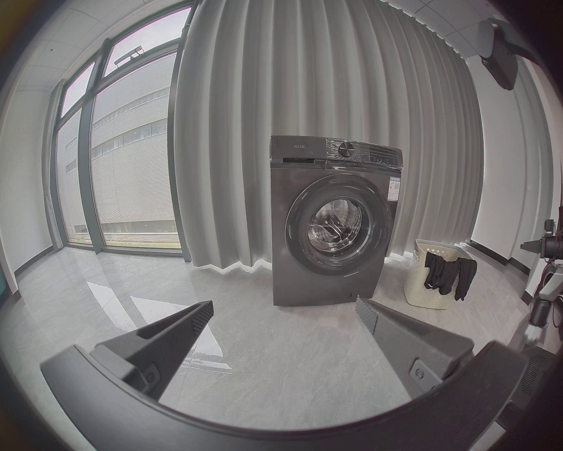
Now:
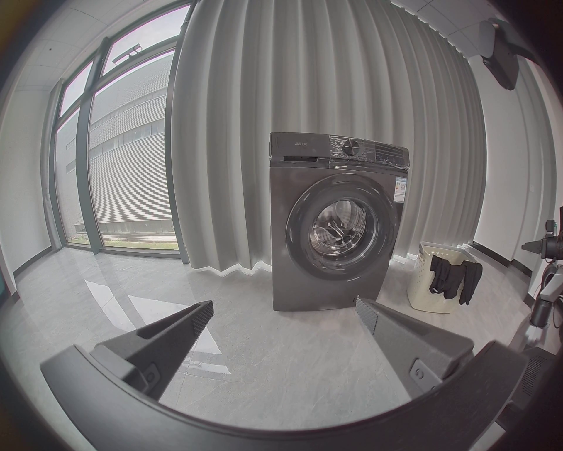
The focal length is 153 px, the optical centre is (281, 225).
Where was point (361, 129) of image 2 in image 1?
[358, 131]
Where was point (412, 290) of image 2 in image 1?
[408, 286]
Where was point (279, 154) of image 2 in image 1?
[279, 156]
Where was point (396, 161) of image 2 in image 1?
[389, 162]
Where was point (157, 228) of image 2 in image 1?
[157, 229]
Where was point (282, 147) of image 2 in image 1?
[282, 149]
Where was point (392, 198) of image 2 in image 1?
[386, 197]
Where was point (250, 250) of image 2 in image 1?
[251, 248]
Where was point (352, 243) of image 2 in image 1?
[348, 240]
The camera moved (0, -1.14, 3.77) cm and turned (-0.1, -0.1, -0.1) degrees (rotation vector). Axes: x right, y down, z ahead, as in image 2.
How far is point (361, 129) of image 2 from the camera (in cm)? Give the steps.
Match in image 1: (358, 131)
Lens distortion: too large to triangulate
Estimated depth: about 83.9 cm
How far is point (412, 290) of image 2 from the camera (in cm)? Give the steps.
Match in image 1: (408, 286)
Lens distortion: too large to triangulate
Estimated depth: about 71.3 cm
